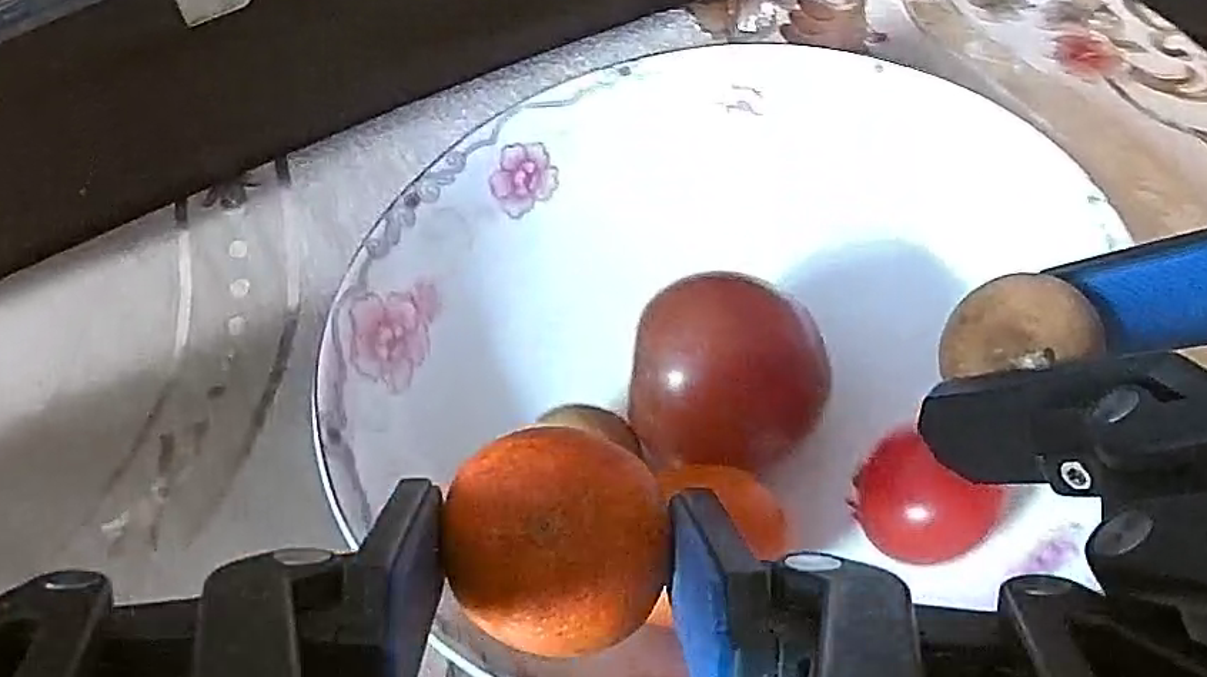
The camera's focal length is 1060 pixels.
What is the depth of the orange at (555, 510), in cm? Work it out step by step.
Physical span: about 3.3 cm
Endpoints: (555, 425), (555, 656)
Span in the image = 656 - 425 = 231 px
Depth = focal length * physical span / span in the image = 1060 * 3.3 / 231 = 15.1 cm
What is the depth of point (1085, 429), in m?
0.126
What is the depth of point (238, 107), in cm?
28.8
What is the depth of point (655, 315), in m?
0.211
